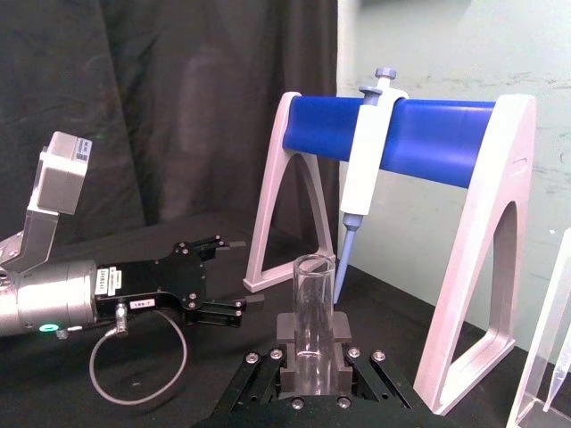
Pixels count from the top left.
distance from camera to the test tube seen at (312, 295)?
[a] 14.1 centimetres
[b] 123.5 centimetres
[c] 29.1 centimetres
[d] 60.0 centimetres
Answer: a
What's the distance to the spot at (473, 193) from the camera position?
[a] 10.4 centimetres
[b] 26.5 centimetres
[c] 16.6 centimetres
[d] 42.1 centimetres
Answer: b
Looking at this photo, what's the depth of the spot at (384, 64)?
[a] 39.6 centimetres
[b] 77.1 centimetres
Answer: b
